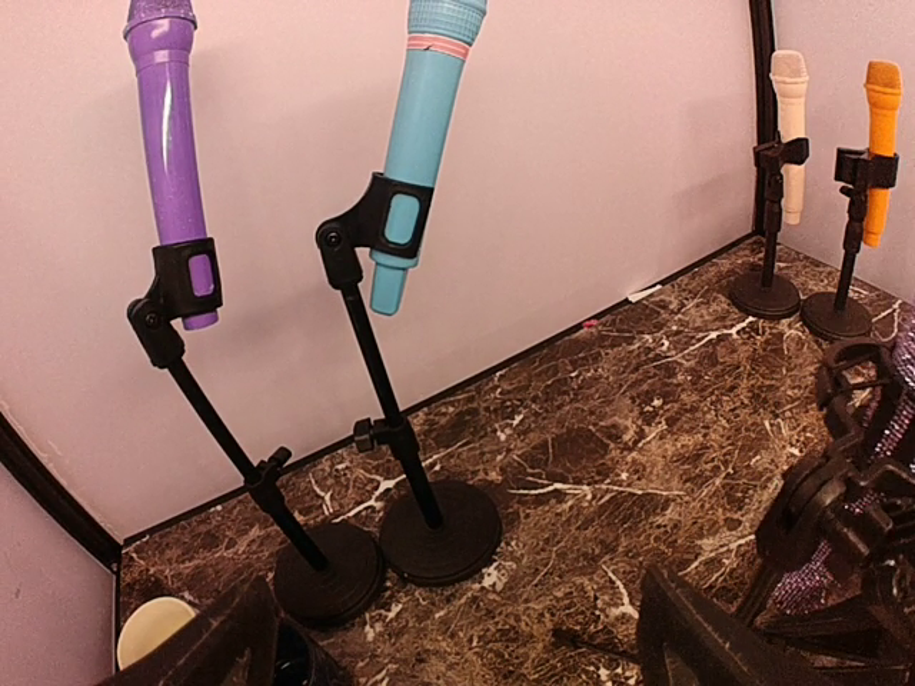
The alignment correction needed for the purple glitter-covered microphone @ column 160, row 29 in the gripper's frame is 17.8 centimeters left and 17.3 centimeters up.
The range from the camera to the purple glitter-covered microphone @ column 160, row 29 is 22.1 centimeters.
